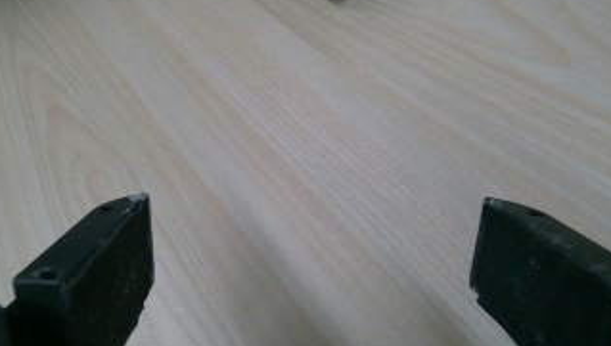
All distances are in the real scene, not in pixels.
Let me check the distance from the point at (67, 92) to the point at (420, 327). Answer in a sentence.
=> The estimated distance from the point at (420, 327) to the point at (67, 92) is 19 cm.
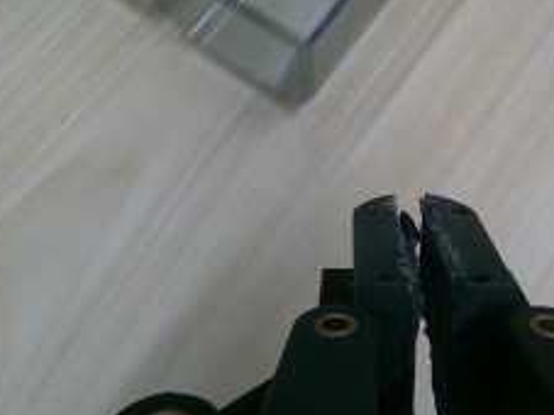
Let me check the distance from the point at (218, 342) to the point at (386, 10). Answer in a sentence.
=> The estimated distance from the point at (386, 10) to the point at (218, 342) is 13 cm.
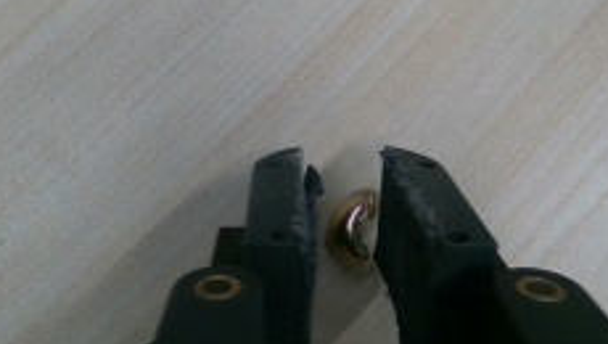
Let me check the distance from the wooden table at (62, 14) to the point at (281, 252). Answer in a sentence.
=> The estimated distance from the point at (281, 252) to the wooden table at (62, 14) is 8 cm.
